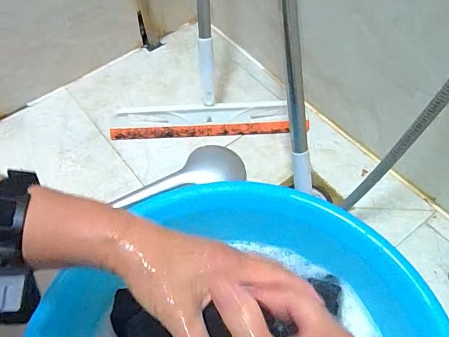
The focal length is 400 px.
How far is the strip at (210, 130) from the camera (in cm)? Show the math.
Opposite edges: (109, 135), (289, 126)
Actual span ≈ 31.4 cm
Span in the image = √((289 - 109)² + (135 - 126)²) = 180 px
Distance from the camera = focal length · actual span / span in the image = 400 · 31.4 / 180 = 69.8 cm
